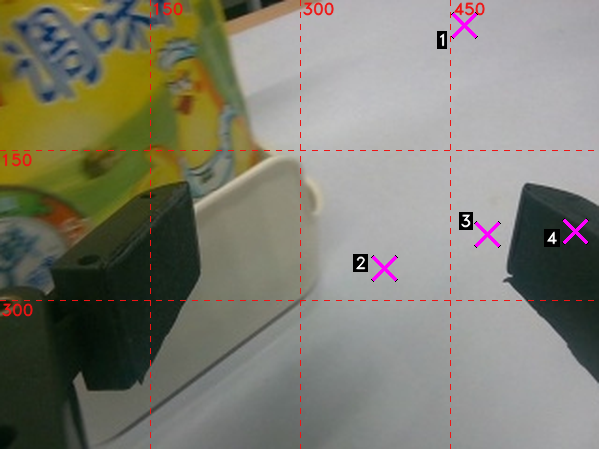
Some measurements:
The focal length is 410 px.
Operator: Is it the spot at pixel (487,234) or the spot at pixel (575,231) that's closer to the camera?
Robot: spot at pixel (575,231)
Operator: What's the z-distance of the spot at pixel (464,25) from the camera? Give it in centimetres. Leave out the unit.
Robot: 39.1
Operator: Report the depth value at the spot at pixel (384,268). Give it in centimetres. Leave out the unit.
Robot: 20.1
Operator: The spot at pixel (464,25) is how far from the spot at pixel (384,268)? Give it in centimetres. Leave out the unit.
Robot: 31.6
